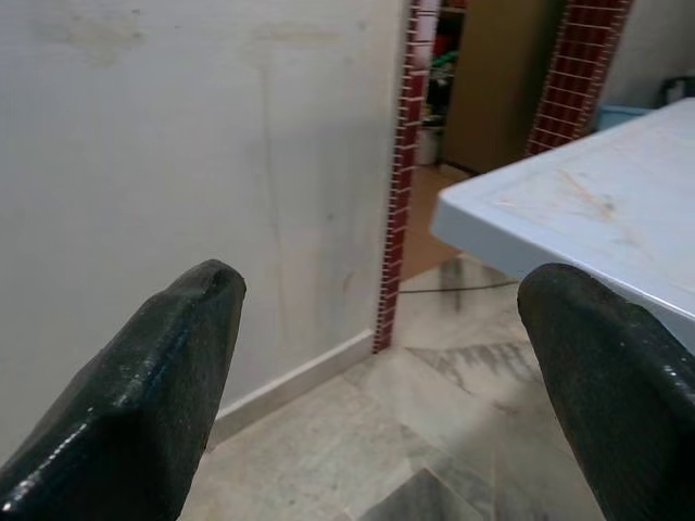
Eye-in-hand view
[request] Judge whether point (380, 371) lies more than 79 centimeters away from the camera. Answer yes or no.
[reply] yes
[request] At what distance from the camera does point (433, 431) appear? In centimetres, please.
[reply] 103.5 centimeters
[request] Who's farther from the camera here, point (359, 204) or point (190, 379)?
[reply] point (359, 204)
[request] Depth estimate for point (361, 161), please. In centimetres, please.
[reply] 91.4 centimeters
[request] Find the depth of point (315, 261). In centimetres, please.
[reply] 95.4 centimeters
[request] What depth would a depth sensor at the camera report for point (320, 323)? In centimetres, please.
[reply] 105.8 centimeters
[request] Point (361, 161) to point (433, 431), how far? In centimetres, please.
[reply] 64.5 centimeters
